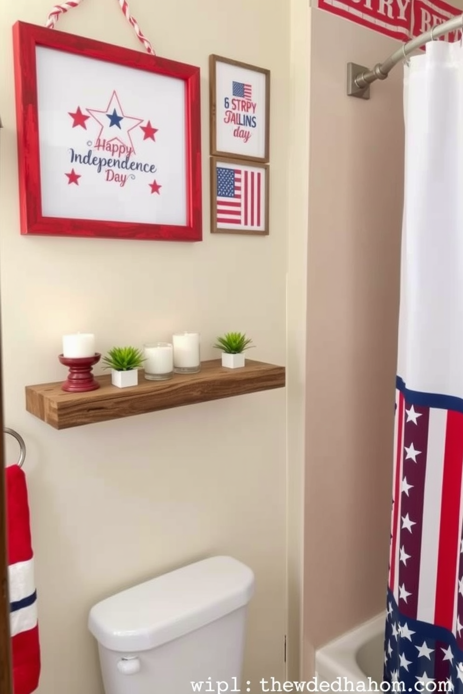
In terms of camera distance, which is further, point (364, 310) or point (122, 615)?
point (364, 310)

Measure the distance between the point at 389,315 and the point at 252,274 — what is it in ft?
1.54

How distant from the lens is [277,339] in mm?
1486

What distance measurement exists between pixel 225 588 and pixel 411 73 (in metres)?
1.24

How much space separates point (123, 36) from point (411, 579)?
140 centimetres

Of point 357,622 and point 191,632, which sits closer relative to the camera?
point 191,632

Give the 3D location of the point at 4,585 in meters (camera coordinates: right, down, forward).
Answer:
(-0.17, 0.18, 0.42)

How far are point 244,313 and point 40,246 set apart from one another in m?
0.54

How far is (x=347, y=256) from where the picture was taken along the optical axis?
4.93 ft

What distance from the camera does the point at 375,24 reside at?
1.49 m

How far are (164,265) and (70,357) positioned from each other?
1.11ft

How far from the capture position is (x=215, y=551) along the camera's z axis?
142 centimetres

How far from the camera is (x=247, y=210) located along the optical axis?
4.53 ft

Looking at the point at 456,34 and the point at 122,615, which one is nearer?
the point at 122,615

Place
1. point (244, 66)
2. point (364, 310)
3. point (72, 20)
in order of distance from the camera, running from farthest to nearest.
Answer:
point (364, 310), point (244, 66), point (72, 20)

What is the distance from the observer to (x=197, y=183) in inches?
49.9

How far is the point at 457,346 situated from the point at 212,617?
31.9 inches

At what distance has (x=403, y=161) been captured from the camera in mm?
1605

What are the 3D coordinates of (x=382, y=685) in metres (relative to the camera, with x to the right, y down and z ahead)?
(0.39, 0.87, 1.42)

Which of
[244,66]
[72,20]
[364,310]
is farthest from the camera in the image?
[364,310]

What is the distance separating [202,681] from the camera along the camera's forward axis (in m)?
1.21

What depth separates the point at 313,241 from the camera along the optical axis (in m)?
1.43

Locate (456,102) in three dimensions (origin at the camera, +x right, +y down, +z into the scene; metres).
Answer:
(0.50, -0.55, 1.22)
